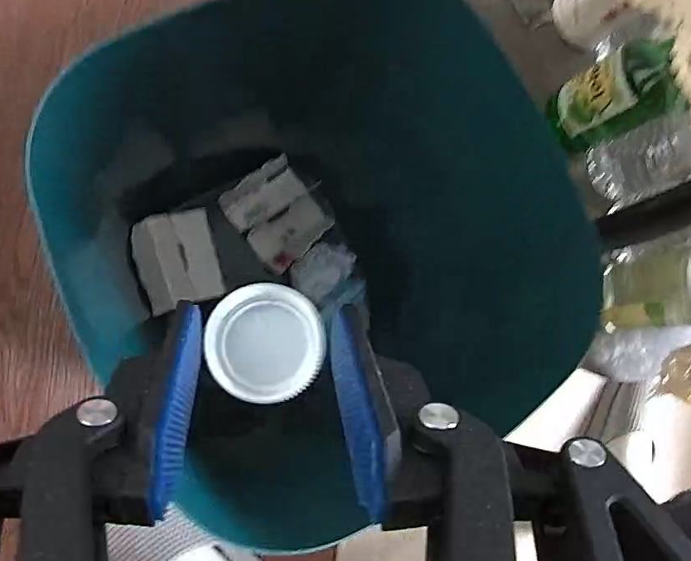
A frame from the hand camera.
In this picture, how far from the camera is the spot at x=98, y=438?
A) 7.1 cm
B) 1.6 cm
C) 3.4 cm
A

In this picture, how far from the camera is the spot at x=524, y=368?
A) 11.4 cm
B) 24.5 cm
B

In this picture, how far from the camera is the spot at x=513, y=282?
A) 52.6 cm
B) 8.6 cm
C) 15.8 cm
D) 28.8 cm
D

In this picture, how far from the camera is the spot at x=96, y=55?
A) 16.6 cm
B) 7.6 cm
A

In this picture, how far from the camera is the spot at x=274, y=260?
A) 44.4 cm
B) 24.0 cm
A

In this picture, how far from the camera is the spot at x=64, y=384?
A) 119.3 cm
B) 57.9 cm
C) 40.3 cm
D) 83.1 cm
C

